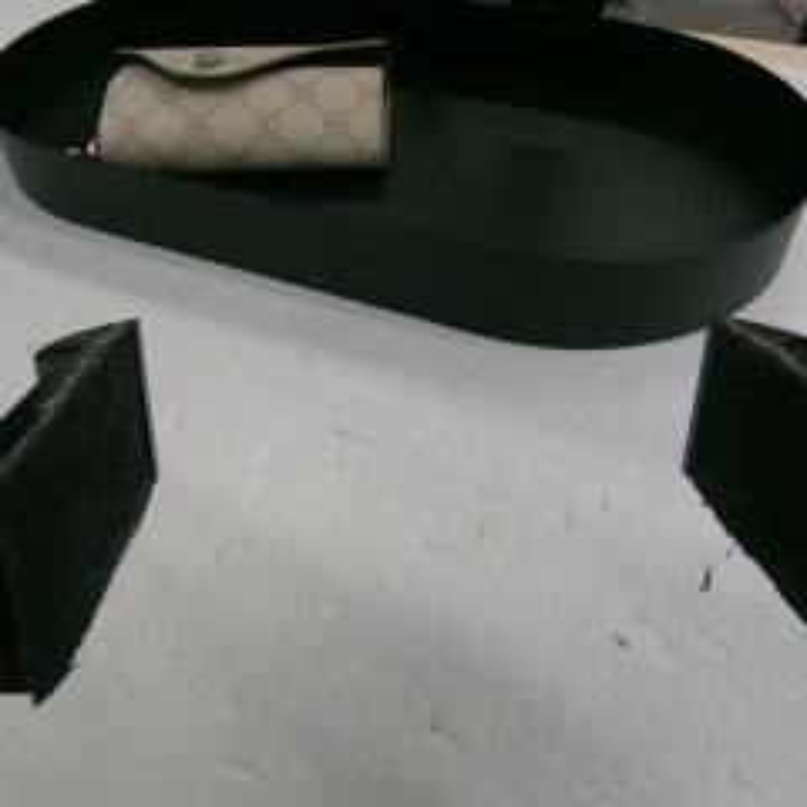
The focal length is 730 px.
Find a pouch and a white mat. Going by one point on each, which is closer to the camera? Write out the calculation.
Pouch: pixel (250, 112), depth: about 24.8 cm
White mat: pixel (408, 670), depth: about 14.1 cm
Depths: 14.1 < 24.8
Answer: white mat
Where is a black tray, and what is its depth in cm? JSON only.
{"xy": [590, 267], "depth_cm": 18.2}
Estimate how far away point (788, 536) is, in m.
0.09
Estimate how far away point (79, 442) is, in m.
0.09
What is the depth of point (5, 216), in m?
0.26
